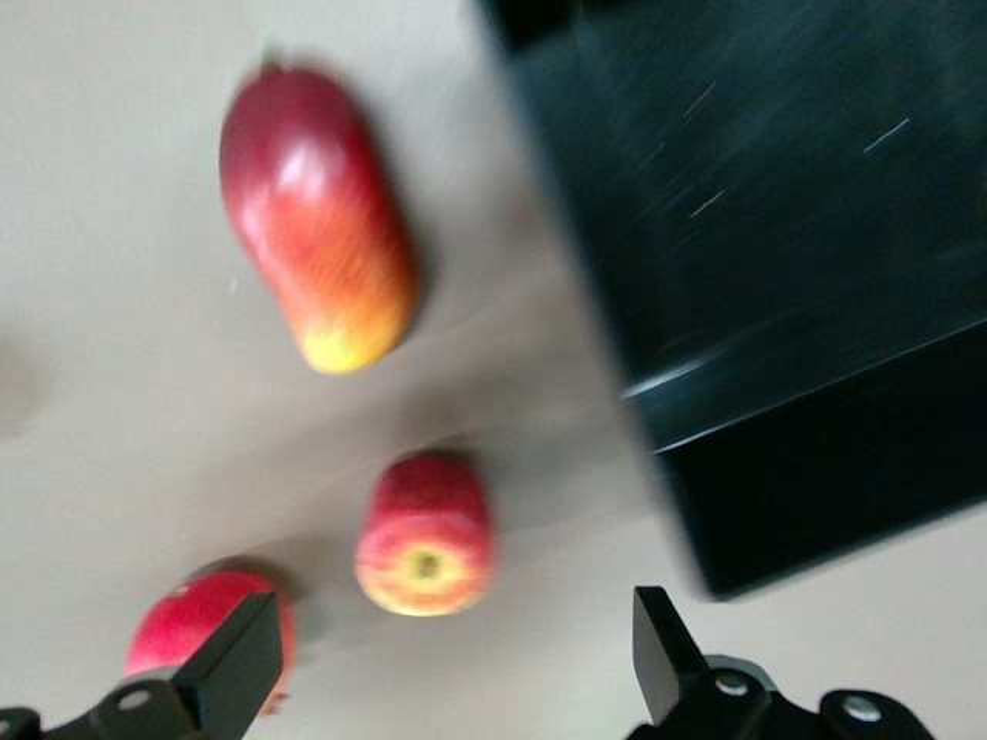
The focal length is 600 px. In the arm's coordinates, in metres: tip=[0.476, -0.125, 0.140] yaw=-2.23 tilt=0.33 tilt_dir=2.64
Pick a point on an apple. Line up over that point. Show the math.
Apple: pixel (426, 546)
Going straight down, the gripper lands at: (461, 380)
Offset right in the image ≈ -0.018 m
Offset up in the image ≈ -0.055 m
Image right, in the arm's axes = (cos(yaw), sin(yaw)) = (cos(-2.23), sin(-2.23)) = (-0.612, -0.790)
Image up, in the arm's axes = (-sin(yaw), cos(yaw)) = (0.790, -0.612)
Move = offset right · image right + offset up · image up = -0.018 · (-0.612, -0.790) + (-0.055) · (0.790, -0.612) = (-0.032, 0.048) m
Target = tip + move = (0.476, -0.125) + (-0.032, 0.048) = (0.444, -0.077) m
Distance to move = √((-0.032)² + 0.048²) = 0.058 m
Lined up already (within 0.02 m)? 0.058 ≥ 0.02, so no
